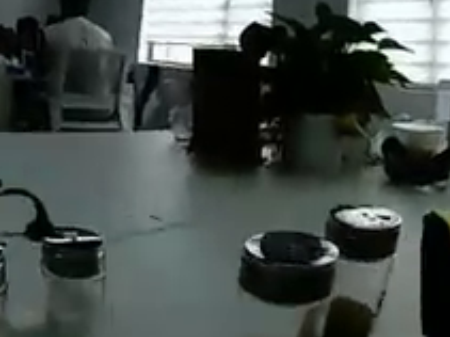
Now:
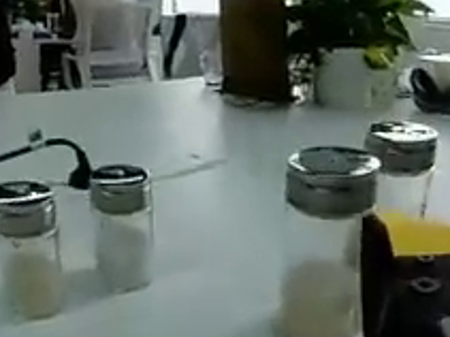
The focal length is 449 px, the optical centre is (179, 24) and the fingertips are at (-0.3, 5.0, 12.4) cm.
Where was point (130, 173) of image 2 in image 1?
[85, 235]
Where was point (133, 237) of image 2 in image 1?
[83, 301]
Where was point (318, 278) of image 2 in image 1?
out of view
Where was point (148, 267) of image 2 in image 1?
[97, 330]
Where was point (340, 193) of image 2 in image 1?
[295, 282]
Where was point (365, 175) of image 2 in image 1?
[323, 266]
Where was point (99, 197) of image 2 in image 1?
[50, 259]
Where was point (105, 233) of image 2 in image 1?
[55, 294]
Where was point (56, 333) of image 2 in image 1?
out of view
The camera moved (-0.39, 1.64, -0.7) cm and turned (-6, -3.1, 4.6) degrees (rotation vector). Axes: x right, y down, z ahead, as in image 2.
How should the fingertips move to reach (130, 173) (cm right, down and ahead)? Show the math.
Same point in image 1: (85, 235)
Lens distortion: too large to triangulate
Depth by eye ≈ 30.8 cm
Right of the camera ≈ -3.5 cm
Down from the camera ≈ 10.7 cm
Offset = (right, down, depth) - fingertips = (-3.5, 10.7, 30.8) - (-0.3, 5.0, 12.4) = (-3.2, 5.7, 18.4) cm
Between the fingers? no
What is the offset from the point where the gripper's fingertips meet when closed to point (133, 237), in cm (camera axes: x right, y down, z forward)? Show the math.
Same point in image 1: (83, 301)
Lens distortion: too large to triangulate
Depth by eye ≈ 28.6 cm
Right of the camera ≈ -3.2 cm
Down from the camera ≈ 14.9 cm
Offset = (right, down, depth) - fingertips = (-3.2, 14.9, 28.6) - (-0.3, 5.0, 12.4) = (-2.9, 9.9, 16.2) cm
Between the fingers? no
